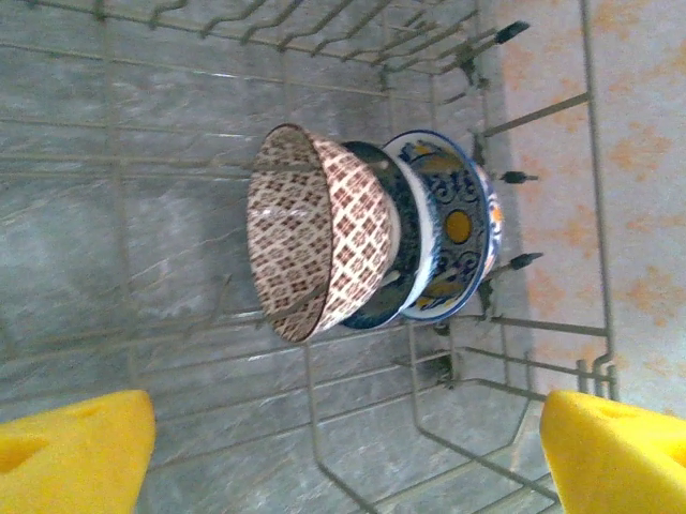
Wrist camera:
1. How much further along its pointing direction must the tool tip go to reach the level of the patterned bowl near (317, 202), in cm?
19.3 cm.
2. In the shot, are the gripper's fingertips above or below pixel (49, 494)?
Above.
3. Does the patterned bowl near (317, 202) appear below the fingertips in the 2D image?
No.
